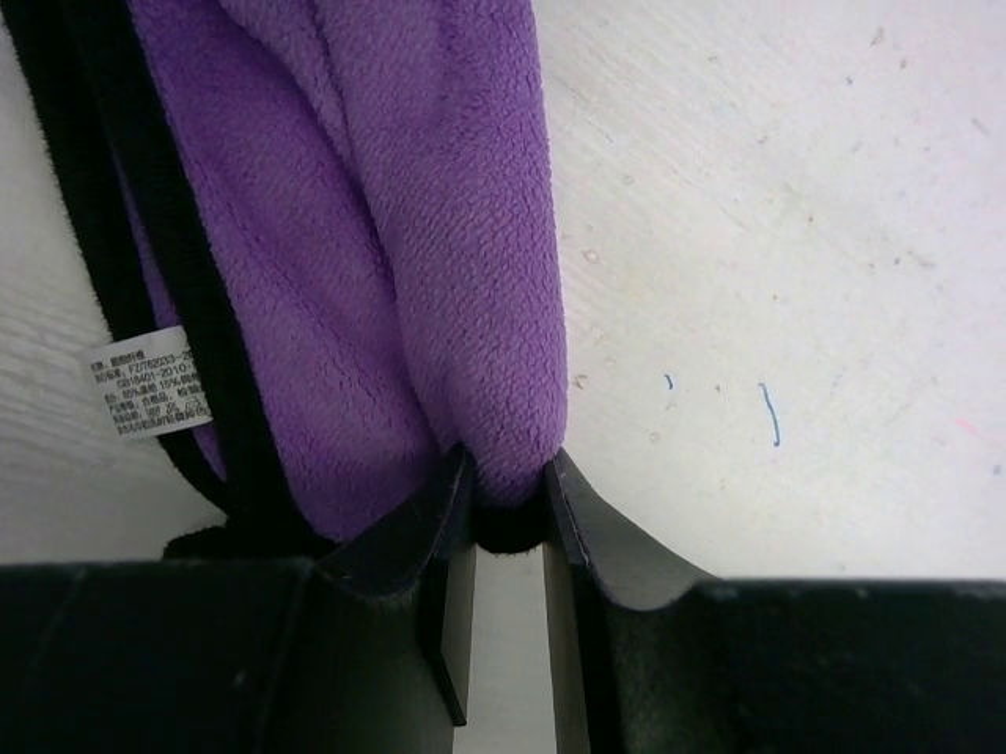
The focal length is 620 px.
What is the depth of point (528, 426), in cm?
13.2
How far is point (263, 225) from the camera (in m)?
0.137
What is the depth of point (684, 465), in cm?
19.9
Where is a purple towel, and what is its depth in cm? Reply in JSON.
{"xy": [362, 137], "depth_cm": 13.2}
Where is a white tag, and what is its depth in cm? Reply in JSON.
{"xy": [145, 377], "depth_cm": 13.6}
